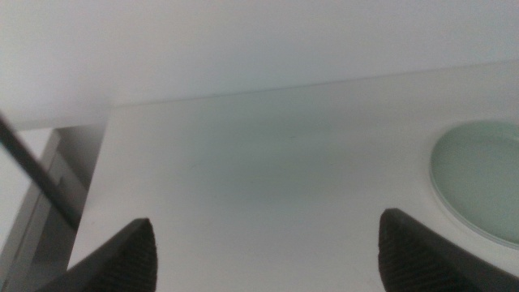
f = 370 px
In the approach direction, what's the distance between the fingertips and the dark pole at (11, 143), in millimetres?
approx. 257 millimetres
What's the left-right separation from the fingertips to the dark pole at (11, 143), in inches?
left: 10.2 inches
